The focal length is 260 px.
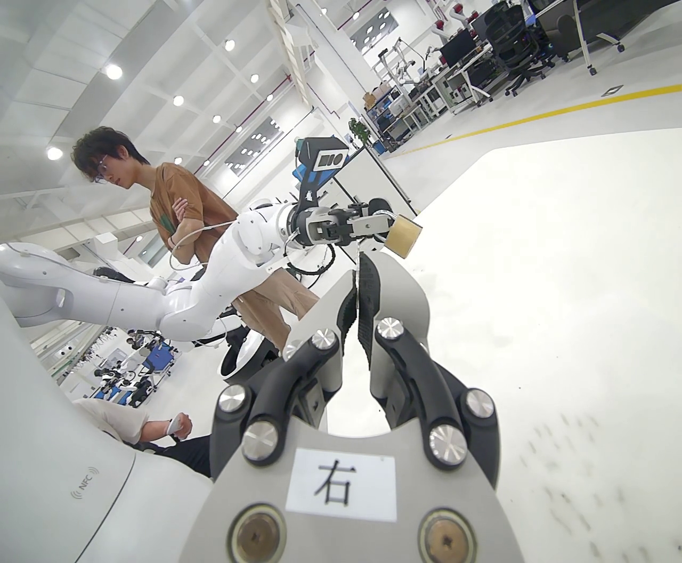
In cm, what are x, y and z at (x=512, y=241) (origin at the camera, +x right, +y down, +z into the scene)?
(24.1, -3.8, 35.6)

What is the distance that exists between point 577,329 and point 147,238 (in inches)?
276.39

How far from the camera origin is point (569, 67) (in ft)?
8.836

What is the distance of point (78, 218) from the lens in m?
4.203

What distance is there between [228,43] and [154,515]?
212.01 inches

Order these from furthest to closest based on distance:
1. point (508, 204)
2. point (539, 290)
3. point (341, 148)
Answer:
point (508, 204)
point (341, 148)
point (539, 290)

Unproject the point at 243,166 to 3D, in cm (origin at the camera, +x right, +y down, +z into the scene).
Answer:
(-231.9, -238.4, 586.6)

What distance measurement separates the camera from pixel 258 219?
0.427 m

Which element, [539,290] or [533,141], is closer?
[539,290]

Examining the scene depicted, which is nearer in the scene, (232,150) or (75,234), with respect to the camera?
(75,234)

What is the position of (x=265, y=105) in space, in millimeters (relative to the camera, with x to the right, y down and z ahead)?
(-1760, -3685, 5603)

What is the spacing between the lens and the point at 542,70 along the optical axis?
11.070 ft

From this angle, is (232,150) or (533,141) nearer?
(533,141)

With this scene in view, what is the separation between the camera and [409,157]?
4.818 m

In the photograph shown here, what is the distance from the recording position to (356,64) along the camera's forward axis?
4555 mm

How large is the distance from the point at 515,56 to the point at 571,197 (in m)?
4.746

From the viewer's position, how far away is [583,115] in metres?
1.804

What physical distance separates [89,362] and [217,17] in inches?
222.36

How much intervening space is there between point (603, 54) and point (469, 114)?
215.0cm

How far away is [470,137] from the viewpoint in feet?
11.222

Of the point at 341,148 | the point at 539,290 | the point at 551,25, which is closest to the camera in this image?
the point at 539,290

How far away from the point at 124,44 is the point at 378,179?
3.217 metres

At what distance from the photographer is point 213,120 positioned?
5.143m
